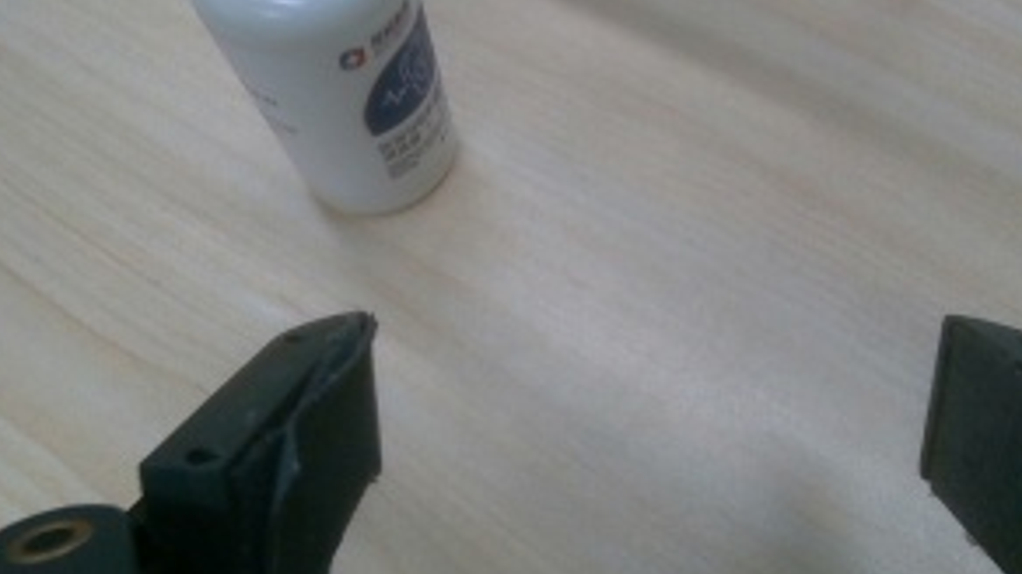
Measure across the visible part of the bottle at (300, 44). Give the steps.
Actual size ≈ 2.9 cm
Endpoints: (227, 63), (424, 14)
Size in the image = √((424 - 227)² + (63 - 14)²) = 203 px
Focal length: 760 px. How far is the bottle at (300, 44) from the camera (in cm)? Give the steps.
Depth = focal length · actual size / size in the image = 760 · 2.9 / 203 = 10.9 cm
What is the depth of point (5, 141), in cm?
15.1
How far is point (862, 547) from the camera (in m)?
0.121
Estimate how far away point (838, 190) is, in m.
0.146
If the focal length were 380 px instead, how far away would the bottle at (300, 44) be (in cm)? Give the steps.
Depth = focal length · actual size / size in the image = 380 · 2.9 / 203 = 5.4 cm
